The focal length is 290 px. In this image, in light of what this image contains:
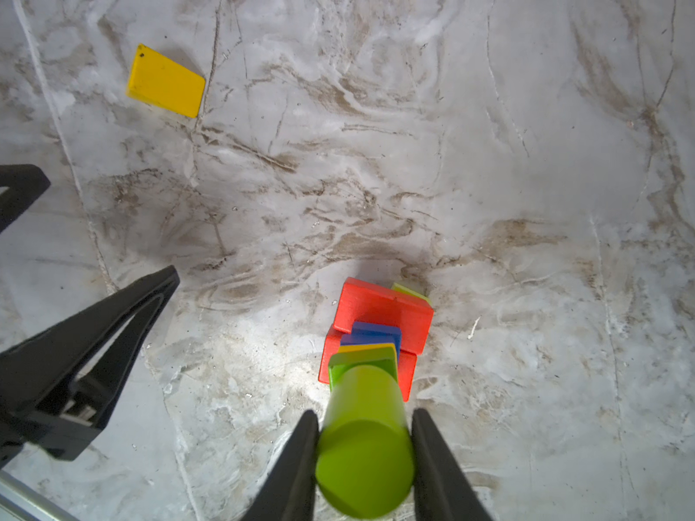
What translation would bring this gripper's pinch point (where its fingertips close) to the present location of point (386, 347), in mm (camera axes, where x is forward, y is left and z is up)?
(50, -15, 9)

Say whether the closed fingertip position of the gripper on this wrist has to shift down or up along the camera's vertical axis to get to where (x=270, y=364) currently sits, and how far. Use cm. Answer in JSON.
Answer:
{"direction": "down", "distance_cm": 2.9}

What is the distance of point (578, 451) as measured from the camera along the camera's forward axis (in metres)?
0.222

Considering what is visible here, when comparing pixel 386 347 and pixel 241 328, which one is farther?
pixel 241 328

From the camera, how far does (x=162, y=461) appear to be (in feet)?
0.834

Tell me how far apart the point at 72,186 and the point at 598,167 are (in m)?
0.408

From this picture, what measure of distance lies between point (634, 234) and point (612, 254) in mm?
22

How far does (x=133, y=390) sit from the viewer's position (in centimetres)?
25.2

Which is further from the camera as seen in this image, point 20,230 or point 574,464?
point 20,230

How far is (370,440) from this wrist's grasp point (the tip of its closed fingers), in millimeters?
11

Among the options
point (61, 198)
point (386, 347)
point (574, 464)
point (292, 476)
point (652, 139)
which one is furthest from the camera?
point (61, 198)

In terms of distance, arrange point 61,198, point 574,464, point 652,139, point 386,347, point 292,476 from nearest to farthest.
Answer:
1. point 292,476
2. point 386,347
3. point 652,139
4. point 574,464
5. point 61,198

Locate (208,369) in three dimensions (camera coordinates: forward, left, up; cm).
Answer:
(24.5, 11.2, -8.3)

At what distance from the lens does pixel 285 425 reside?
0.242 metres

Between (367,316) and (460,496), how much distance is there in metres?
0.126

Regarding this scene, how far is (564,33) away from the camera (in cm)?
20.3

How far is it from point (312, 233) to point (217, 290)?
8.8cm

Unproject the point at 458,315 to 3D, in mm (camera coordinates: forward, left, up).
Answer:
(224, -88, -41)

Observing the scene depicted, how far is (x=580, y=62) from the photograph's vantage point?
0.203 meters

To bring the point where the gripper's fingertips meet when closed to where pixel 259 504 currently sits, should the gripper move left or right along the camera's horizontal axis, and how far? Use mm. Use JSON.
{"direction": "left", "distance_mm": 23}

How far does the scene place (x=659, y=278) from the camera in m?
0.208

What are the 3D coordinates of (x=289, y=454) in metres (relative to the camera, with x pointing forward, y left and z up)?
(0.075, 0.014, -0.046)

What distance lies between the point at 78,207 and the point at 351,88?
233mm

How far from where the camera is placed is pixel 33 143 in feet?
0.806

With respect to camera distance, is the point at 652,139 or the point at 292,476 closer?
the point at 292,476

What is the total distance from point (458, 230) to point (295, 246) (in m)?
0.128

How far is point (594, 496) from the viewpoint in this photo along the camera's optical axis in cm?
22.3
